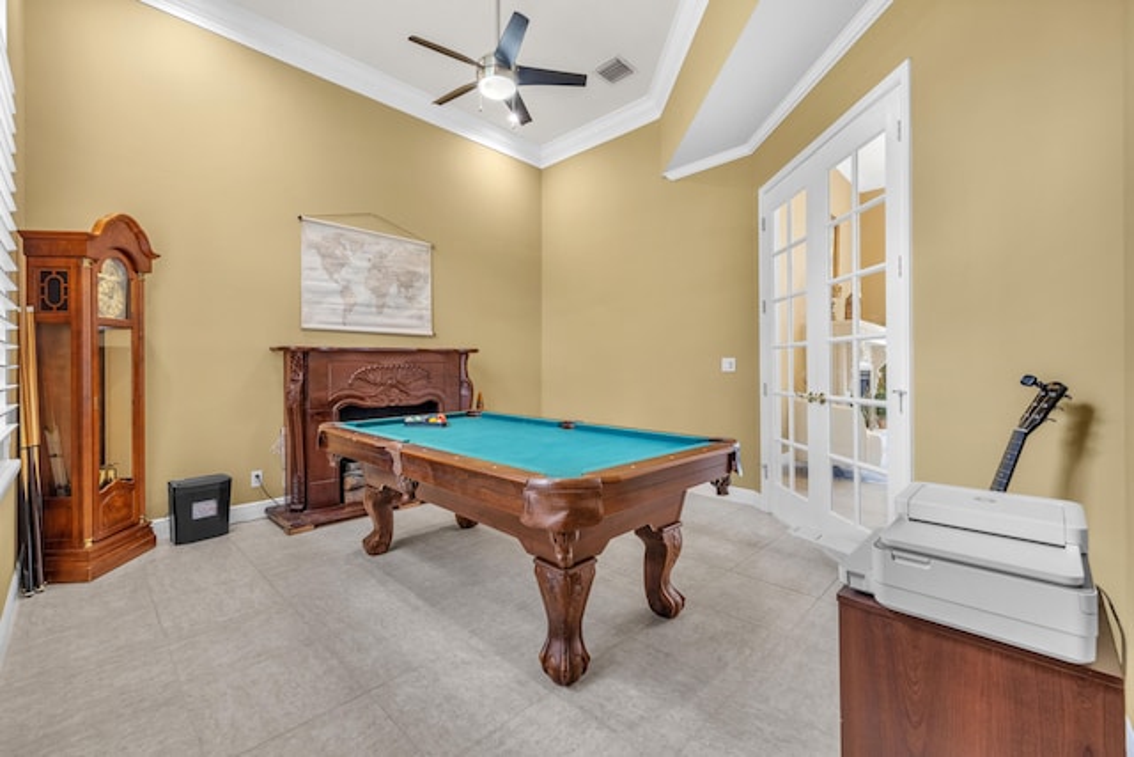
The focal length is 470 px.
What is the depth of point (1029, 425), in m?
1.537
